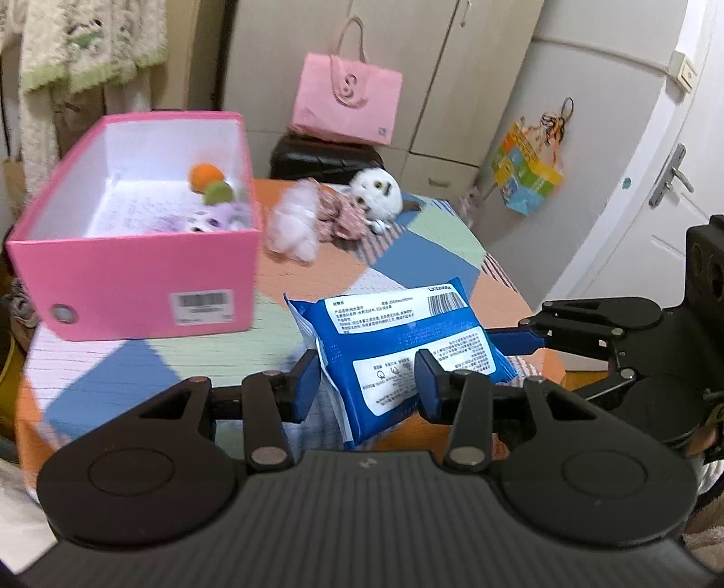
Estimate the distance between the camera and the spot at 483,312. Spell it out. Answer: thirty-nine centimetres
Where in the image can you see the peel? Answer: peel not found
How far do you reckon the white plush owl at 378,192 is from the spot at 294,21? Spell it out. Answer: eighty-one centimetres
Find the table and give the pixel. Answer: 430,235
